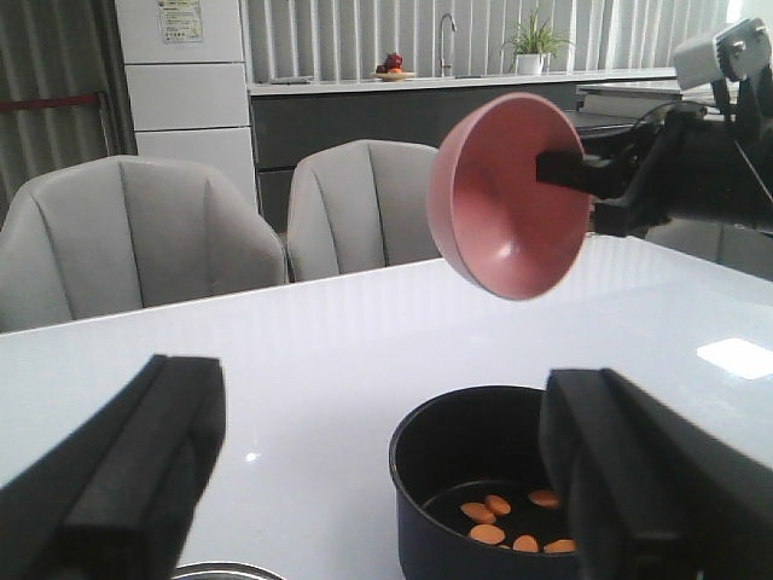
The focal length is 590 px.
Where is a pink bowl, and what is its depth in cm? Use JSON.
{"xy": [509, 230], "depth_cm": 45.2}
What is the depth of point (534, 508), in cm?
45.2
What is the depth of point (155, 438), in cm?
8.4
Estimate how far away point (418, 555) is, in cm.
35.1
